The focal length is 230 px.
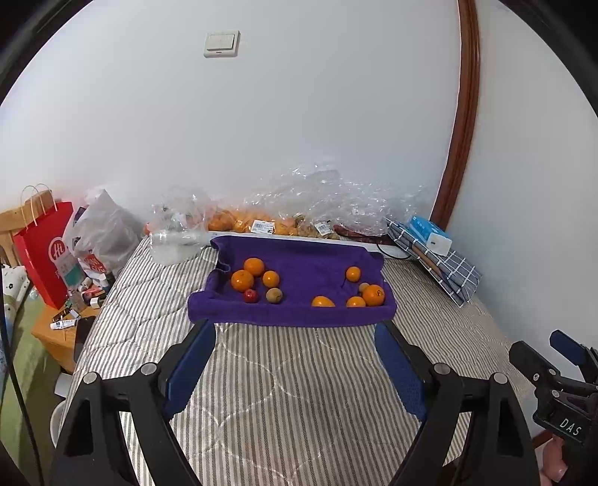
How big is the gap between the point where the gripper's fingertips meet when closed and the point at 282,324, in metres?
0.239

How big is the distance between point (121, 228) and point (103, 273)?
139 millimetres

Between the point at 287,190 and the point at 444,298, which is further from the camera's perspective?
the point at 287,190

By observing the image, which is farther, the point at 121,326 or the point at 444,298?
the point at 444,298

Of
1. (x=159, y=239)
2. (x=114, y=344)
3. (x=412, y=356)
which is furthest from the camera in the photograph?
(x=159, y=239)

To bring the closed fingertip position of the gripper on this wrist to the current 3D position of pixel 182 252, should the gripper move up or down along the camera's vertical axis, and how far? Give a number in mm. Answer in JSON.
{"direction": "up", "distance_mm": 49}

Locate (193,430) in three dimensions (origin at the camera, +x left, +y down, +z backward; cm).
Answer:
(12.1, 20.3, -19.6)

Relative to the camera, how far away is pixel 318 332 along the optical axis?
1.187ft

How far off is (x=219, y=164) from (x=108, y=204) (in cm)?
32.8

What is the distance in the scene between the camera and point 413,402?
0.211 ft

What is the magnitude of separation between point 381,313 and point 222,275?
29.0cm

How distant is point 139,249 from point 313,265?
426mm

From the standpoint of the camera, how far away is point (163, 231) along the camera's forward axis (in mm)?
412

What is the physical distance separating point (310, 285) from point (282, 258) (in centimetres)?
10.0

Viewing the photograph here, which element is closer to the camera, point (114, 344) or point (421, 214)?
point (114, 344)

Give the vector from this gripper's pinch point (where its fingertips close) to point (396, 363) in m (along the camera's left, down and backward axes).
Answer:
(-0.044, 0.010, 0.045)

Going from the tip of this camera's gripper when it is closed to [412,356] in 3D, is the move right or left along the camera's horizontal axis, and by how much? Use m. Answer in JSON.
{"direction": "right", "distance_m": 0.047}

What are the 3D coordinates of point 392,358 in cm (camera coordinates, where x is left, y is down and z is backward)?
(-4.4, 4.5, -9.1)

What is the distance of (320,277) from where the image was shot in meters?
0.474

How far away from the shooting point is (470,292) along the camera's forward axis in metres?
0.447

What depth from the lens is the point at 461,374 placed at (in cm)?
29.3

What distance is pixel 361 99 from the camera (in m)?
0.517

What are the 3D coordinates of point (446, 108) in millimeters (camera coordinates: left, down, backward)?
(-519, -517, -535)

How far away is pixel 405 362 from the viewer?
0.257ft

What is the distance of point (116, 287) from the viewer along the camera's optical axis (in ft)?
1.175

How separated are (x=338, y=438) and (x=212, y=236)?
0.466 m

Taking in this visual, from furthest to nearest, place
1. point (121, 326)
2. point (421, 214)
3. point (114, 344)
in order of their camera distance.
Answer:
point (421, 214) → point (121, 326) → point (114, 344)
